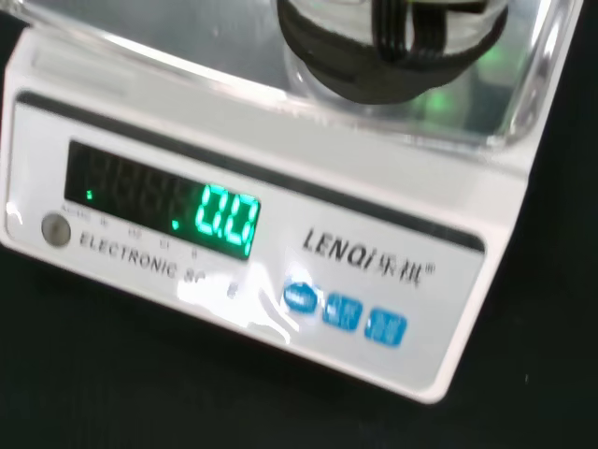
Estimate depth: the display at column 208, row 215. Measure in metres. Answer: Close to 0.203 metres.
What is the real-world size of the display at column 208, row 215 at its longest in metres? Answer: My estimate is 0.073 metres.
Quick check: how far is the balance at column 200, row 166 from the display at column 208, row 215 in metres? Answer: Looks like 0.018 metres.
